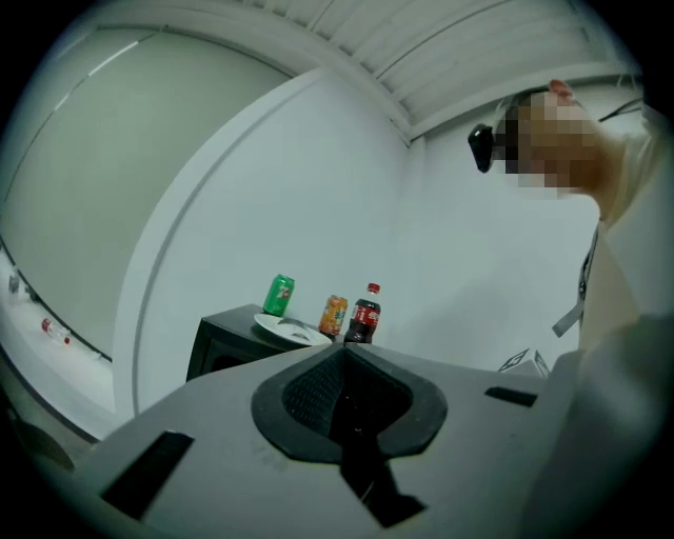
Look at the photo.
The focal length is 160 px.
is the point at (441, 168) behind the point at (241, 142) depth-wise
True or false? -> True.
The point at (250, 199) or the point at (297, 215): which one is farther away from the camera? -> The point at (297, 215).
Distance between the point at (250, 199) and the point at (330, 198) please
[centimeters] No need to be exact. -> Around 34cm.
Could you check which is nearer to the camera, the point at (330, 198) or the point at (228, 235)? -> The point at (228, 235).
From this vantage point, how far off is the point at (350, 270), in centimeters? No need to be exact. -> Around 73cm.
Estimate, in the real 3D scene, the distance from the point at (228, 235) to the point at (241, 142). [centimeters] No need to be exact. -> Around 39cm.
